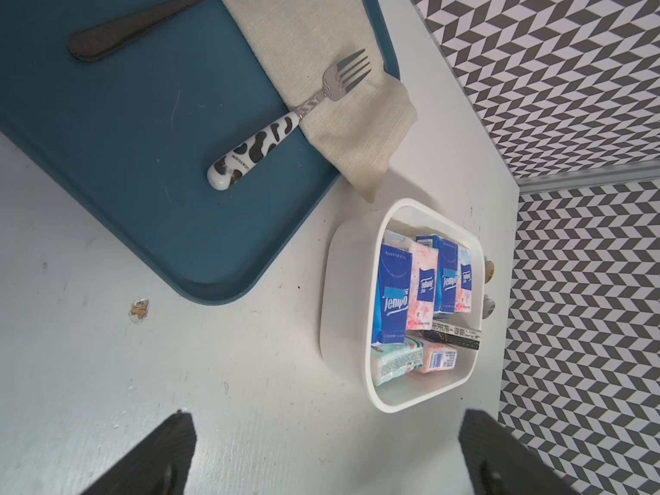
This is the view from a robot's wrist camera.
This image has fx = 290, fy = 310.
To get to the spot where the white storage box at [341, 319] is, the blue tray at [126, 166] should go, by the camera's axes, 127 millimetres right, 96 millimetres down and 80 millimetres forward.
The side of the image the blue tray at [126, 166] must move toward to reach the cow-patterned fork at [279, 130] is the right.
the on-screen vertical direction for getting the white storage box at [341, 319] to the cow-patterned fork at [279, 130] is up
